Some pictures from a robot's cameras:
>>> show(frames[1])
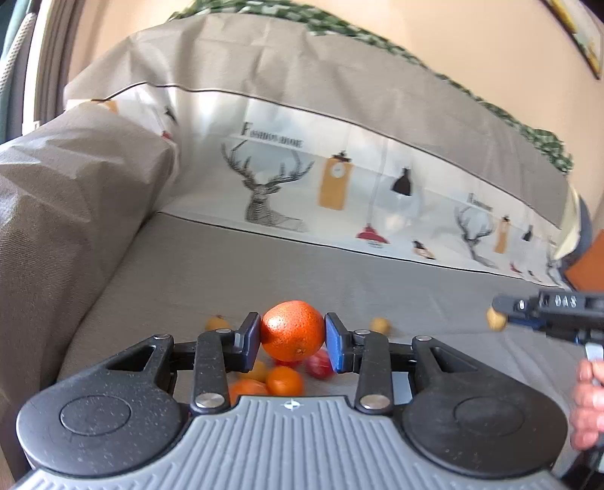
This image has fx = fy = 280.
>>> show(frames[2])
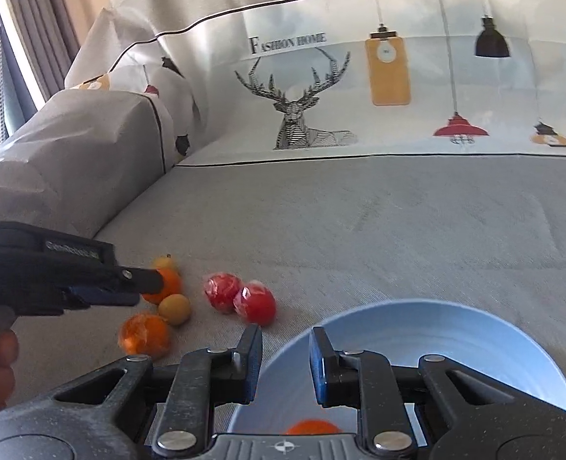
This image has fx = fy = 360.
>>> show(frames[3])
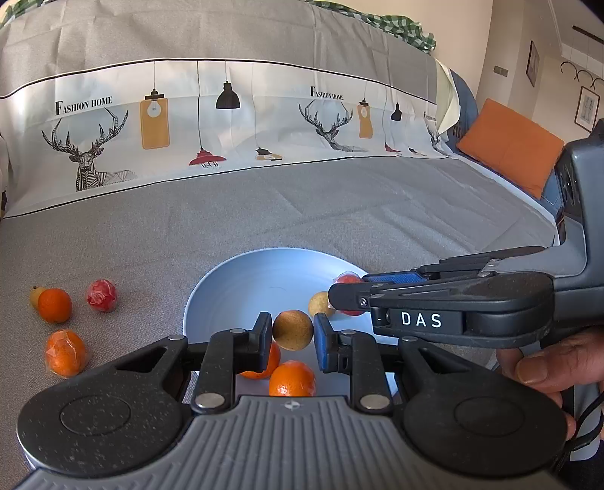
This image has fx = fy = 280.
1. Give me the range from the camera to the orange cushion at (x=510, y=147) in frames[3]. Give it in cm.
100.1
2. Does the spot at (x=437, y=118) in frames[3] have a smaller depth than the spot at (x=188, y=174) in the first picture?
No
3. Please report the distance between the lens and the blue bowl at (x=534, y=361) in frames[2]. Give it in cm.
16.9
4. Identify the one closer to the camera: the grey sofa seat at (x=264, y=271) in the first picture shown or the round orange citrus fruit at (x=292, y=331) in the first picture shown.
round orange citrus fruit
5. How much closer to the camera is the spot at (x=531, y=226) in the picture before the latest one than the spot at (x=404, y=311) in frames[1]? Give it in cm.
13.1
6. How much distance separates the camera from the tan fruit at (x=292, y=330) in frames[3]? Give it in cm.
14.3
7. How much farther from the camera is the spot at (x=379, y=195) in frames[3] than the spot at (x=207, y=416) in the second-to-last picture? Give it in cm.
46.8
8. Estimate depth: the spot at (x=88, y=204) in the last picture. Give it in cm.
35.9
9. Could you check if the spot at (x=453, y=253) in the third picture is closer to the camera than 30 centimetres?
No
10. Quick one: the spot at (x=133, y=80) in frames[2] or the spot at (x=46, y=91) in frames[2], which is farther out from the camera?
spot at (x=46, y=91) in frames[2]
